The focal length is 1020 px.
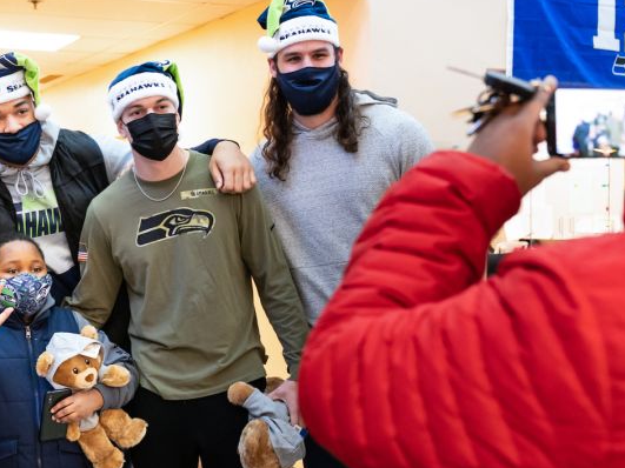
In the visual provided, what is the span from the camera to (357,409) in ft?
2.81

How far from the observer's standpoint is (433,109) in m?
5.26

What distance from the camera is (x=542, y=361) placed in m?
0.79

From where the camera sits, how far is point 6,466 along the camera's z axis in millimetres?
2379

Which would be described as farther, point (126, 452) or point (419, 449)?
point (126, 452)

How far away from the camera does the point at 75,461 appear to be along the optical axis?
2457mm

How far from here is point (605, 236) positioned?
0.85 metres

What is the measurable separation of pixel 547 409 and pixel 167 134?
6.07 ft

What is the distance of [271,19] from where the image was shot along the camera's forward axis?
281 cm

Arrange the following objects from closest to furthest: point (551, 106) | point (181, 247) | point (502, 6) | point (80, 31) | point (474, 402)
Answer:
point (474, 402) → point (551, 106) → point (181, 247) → point (502, 6) → point (80, 31)

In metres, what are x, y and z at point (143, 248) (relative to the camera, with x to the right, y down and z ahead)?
(-0.42, 0.04, 2.50)

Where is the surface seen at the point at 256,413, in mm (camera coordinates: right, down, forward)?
(-140, 443, 2508)

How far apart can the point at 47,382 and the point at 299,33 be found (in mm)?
1116

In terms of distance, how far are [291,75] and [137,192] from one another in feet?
1.72

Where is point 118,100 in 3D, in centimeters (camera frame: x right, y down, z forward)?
(-49, -34, 255)

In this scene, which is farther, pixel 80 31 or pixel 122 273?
pixel 80 31

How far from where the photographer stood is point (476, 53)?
5.41m

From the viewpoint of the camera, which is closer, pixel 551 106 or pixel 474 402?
pixel 474 402

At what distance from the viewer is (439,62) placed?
17.6 feet

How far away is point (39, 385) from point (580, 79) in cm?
398

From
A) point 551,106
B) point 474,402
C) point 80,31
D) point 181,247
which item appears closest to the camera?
point 474,402

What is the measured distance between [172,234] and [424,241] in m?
1.68

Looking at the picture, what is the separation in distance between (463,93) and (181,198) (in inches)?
122
